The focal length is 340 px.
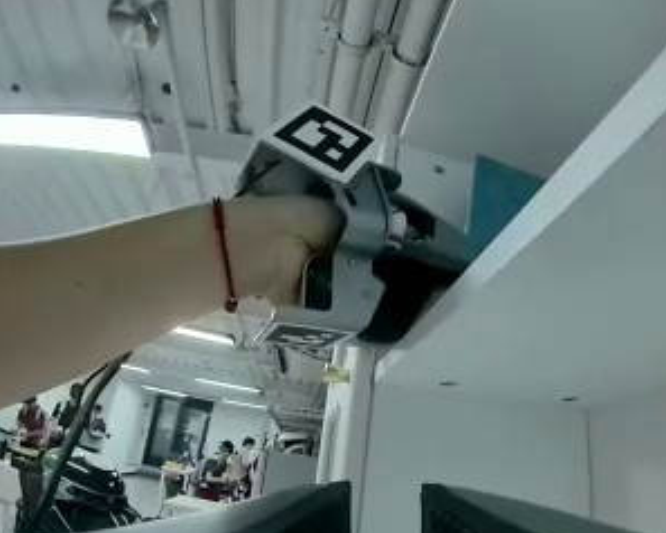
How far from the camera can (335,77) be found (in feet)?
3.37

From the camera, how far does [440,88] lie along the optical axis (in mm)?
364

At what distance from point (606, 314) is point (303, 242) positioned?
17.4 cm

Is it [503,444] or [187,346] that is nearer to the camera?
[503,444]

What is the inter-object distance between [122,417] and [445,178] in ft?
15.76

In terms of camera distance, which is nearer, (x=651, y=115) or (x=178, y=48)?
(x=651, y=115)

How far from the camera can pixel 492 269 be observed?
11.3 centimetres

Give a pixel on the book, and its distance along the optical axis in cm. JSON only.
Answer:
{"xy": [498, 191], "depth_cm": 32.5}

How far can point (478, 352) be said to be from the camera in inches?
7.00

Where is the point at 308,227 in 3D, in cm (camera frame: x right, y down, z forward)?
(-1.6, -2.5, 22.1)

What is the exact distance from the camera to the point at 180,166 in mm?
1683

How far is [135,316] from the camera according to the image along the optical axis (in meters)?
0.19

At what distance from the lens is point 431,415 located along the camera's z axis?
0.26 m

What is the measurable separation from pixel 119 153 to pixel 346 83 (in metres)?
1.06

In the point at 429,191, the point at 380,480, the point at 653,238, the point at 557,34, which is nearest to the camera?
the point at 653,238

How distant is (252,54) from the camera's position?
55.41 inches

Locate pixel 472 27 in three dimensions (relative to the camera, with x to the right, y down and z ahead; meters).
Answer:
(0.129, -0.247, 0.298)

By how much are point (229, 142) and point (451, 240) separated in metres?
1.72
